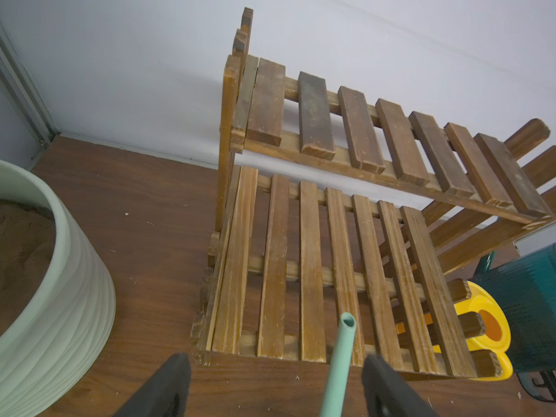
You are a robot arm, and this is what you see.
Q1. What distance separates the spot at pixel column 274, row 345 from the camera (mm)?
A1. 181 mm, roughly.

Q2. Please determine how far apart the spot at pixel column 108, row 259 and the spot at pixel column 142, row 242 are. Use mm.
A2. Approximately 51 mm.

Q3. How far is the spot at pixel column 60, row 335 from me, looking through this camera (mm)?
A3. Around 183 mm.

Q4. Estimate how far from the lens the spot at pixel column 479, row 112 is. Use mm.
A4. It's roughly 425 mm from the lens.

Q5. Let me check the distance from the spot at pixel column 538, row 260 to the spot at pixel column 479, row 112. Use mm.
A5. About 249 mm.

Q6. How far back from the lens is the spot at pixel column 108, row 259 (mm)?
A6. It's roughly 350 mm from the lens.

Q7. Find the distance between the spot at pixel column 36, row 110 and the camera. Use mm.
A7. I'd estimate 428 mm.

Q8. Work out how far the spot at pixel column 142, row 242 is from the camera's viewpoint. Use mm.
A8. Looks like 381 mm.

